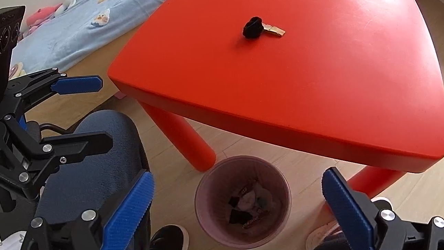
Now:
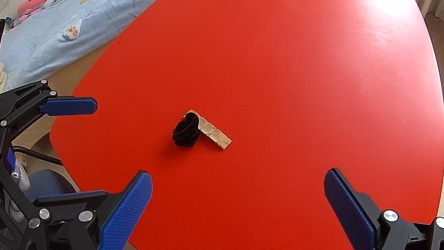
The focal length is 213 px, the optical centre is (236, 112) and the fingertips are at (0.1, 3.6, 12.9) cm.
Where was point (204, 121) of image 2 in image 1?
[263, 24]
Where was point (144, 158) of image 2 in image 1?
[220, 54]
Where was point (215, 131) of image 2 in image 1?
[273, 27]
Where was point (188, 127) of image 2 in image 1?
[254, 23]
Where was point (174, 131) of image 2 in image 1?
[243, 28]
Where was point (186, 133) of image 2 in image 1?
[255, 25]
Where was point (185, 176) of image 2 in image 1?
[257, 54]
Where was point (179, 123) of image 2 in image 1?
[246, 23]
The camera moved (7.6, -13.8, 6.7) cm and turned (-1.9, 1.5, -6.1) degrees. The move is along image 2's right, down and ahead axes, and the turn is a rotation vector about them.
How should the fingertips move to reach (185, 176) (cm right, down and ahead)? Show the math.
In image 1: (257, 54)
Lens distortion: small
With the camera's turn undone = (257, 54) rotated by (1.9, -1.5, 6.1) degrees = (258, 49)
Disparity in y = 49 - 176 = -127 px
Pixels from centre = 49 - 112 = -63 px
Depth = (focal length * move down - pixels from centre * move ahead) / disparity = (213 * (-13.8) - (-63) * 6.7) / (-127) = (-2939.4 - (-422.1)) / (-127) = -2517.3 / (-127) = 19.8 cm
Right of the camera ~ -5.0 cm
Down from the camera ~ 6.2 cm
From the fingertips = (right, down, depth) - fingertips = (-5.0, 6.2, 19.8) - (0.1, 3.6, 12.9) = (-5.1, 2.6, 6.9) cm
Would the fingertips close on that exact spot? no
